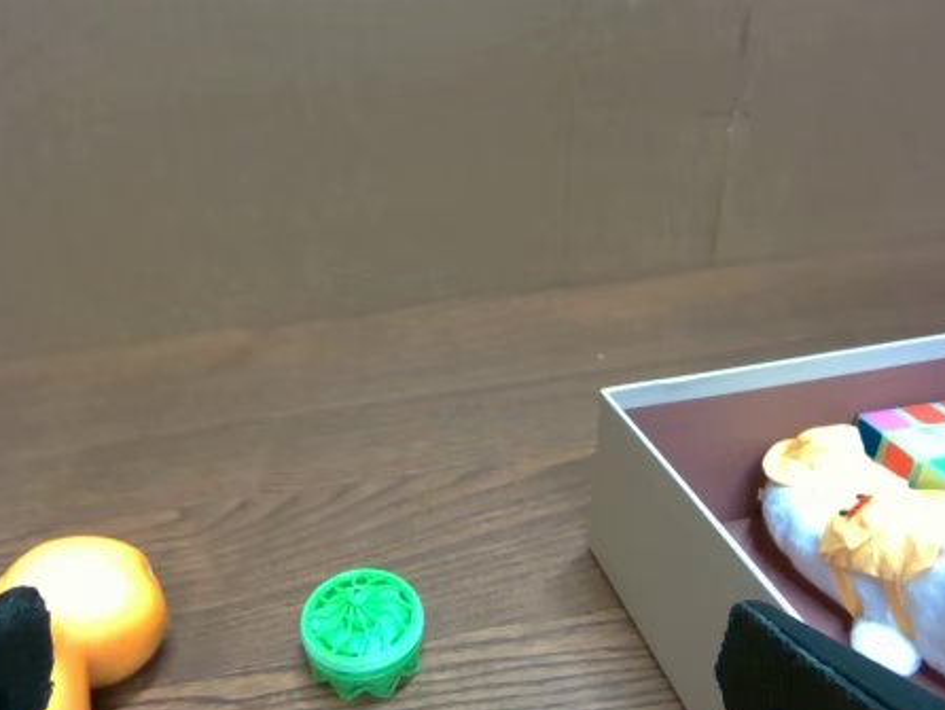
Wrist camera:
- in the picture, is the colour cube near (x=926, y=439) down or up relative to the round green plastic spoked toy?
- Up.
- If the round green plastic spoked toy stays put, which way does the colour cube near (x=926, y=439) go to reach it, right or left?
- Left.
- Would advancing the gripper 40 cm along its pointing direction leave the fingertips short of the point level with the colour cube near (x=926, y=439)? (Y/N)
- N.
